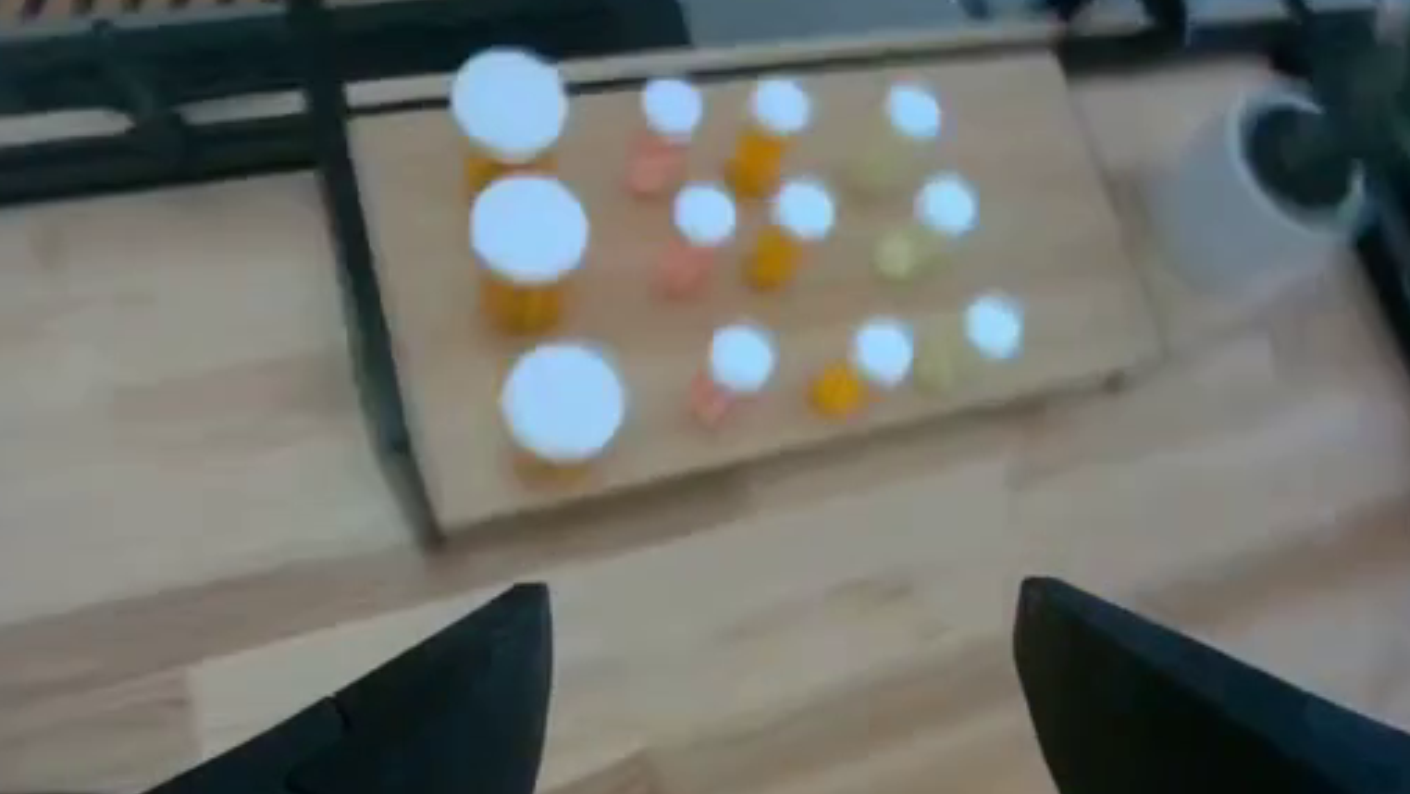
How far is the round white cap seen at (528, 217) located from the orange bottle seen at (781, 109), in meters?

approx. 0.125 m

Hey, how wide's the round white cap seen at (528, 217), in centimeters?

approx. 4.3 cm

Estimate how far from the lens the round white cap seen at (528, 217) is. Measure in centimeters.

approx. 34.8 cm

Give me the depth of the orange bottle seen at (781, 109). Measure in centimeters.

approx. 39.0 cm

